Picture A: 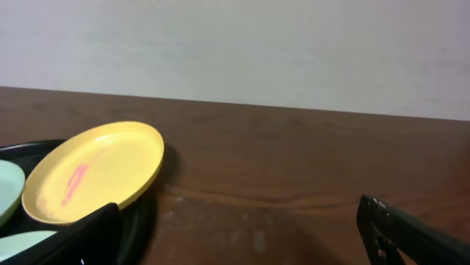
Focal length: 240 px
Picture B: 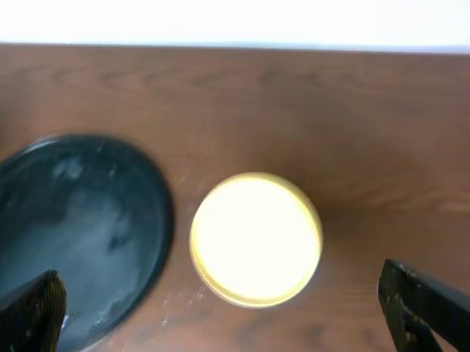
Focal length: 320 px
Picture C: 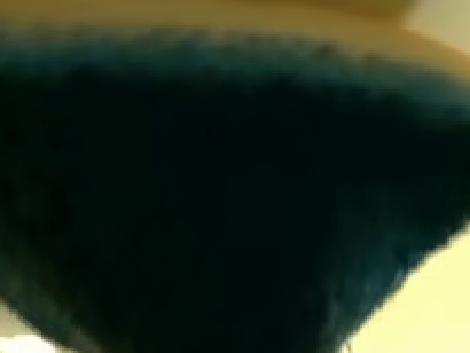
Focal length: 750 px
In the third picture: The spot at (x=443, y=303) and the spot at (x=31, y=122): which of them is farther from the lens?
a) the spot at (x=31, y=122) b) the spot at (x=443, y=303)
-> b
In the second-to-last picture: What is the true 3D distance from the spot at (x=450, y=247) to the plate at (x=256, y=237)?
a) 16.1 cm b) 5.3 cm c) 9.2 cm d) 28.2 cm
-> d
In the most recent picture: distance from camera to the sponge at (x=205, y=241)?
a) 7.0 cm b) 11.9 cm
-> a
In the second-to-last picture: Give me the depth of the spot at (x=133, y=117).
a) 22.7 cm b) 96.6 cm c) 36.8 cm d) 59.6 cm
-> d
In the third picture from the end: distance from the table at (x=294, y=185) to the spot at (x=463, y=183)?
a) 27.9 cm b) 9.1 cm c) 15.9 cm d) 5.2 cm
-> a
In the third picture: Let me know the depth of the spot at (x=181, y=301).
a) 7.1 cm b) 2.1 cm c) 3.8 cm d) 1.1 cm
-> a
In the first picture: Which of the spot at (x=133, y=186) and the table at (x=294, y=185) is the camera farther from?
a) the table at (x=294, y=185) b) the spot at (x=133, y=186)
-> a
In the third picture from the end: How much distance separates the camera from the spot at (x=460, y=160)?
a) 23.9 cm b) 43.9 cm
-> b
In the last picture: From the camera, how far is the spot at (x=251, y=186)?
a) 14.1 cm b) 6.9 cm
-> b
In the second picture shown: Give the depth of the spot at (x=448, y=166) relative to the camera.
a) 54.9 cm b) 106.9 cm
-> a
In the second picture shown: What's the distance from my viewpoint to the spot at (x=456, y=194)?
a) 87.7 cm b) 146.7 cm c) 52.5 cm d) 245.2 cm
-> c
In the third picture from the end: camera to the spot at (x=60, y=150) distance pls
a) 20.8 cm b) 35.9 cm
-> b
